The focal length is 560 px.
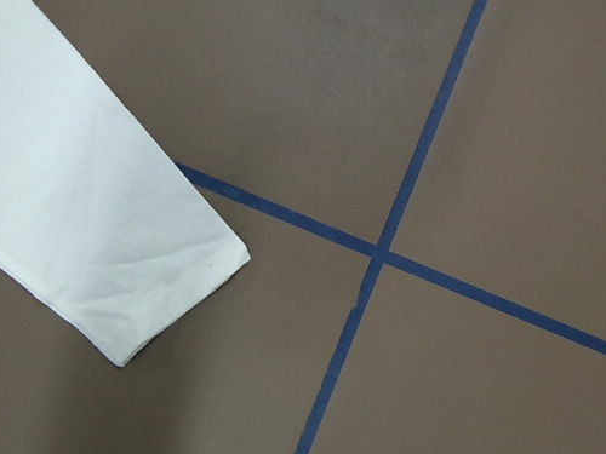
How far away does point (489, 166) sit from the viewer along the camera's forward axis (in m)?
0.433

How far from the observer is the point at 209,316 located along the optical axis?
40.7 centimetres

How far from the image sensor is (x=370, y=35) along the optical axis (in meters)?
0.433

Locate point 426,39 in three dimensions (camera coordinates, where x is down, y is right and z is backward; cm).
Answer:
(-14.5, 9.5, -43.6)

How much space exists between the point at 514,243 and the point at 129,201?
291mm

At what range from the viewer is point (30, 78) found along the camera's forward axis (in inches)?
16.01

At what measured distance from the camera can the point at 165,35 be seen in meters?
0.419

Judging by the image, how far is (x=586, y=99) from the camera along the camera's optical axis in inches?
17.47

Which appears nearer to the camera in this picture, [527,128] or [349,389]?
[349,389]

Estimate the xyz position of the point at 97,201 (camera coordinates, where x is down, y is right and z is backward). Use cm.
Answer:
(-1.8, -14.8, -40.3)

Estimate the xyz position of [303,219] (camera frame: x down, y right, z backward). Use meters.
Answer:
(-0.005, 0.000, -0.417)

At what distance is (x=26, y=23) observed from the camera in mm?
410

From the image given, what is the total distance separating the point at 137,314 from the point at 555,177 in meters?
0.332

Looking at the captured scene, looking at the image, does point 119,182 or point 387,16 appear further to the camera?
point 387,16

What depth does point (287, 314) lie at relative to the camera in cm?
41.1

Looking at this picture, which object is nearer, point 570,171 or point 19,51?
point 19,51

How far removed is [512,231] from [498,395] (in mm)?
125

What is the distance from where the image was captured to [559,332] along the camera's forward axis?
42.8cm

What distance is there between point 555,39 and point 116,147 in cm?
34.9

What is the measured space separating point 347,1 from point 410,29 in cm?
5.3

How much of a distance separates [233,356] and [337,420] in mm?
90
